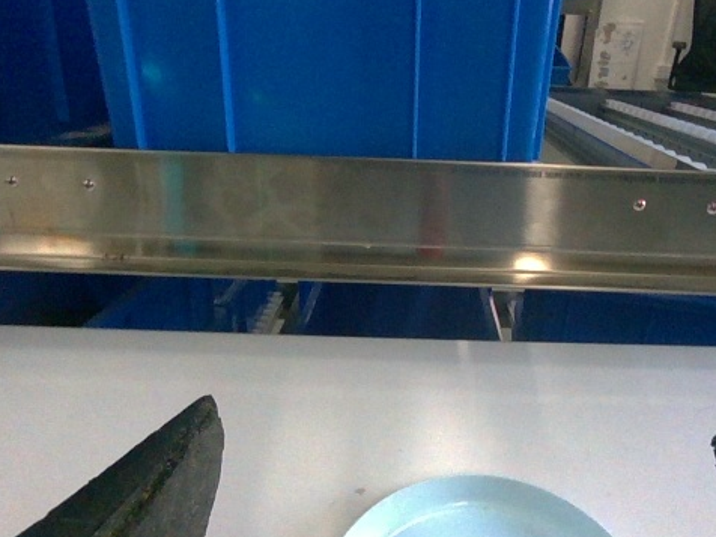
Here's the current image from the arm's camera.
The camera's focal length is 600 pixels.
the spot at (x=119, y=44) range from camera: 43.2 cm
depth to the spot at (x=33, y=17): 53.9 cm
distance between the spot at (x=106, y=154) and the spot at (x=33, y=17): 17.9 cm
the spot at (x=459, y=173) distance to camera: 43.7 cm
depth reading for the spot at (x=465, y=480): 38.8 cm
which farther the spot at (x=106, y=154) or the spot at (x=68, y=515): The spot at (x=106, y=154)
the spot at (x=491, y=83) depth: 42.3 cm
